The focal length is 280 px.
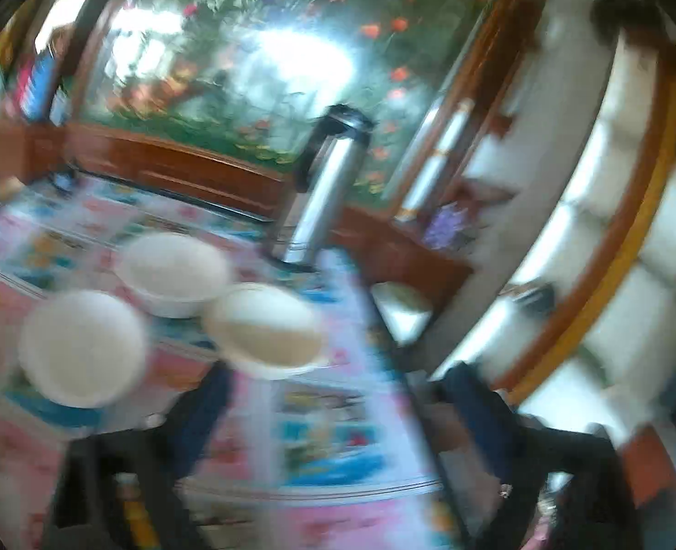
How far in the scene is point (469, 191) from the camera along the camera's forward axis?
4.671 feet

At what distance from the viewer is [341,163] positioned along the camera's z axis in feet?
1.373

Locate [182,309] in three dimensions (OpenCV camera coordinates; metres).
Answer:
(-0.165, 0.035, 0.268)

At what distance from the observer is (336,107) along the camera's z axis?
1.347 feet

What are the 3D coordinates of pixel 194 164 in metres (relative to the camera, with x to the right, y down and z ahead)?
(-0.618, -0.478, 1.043)

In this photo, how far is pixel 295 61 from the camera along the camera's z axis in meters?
0.981

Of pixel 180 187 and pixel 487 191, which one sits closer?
pixel 180 187

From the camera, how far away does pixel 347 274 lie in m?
0.600

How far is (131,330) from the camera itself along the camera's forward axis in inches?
8.01

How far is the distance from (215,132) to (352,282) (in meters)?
1.003

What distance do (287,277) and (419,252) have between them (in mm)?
1035

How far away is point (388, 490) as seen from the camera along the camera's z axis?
0.221m

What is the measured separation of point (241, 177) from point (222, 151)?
156mm

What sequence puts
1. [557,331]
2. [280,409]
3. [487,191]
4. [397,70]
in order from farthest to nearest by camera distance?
[487,191], [397,70], [557,331], [280,409]

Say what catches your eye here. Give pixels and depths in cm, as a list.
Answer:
- cream bowl (265, 326): 35.3 cm

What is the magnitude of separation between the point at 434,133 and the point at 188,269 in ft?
4.352

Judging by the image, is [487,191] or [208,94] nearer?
[208,94]

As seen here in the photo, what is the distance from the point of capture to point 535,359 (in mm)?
951
